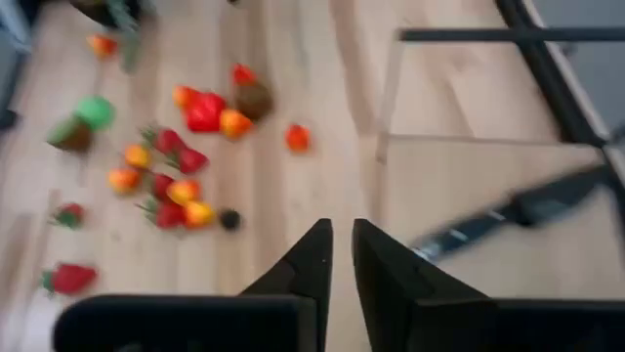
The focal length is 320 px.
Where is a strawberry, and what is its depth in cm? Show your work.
Location: (68, 280)
Edge pixels: (68, 294), (70, 264)
Size in pixels = √((70 − 68)² + (294 − 264)²) = 30 px
Real size ≈ 3.2 cm
Depth = focal length × real size / size in pixels = 320 × 3.2 / 30 = 34.1 cm
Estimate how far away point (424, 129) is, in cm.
38.0
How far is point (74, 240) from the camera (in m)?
0.376
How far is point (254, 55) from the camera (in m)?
0.460
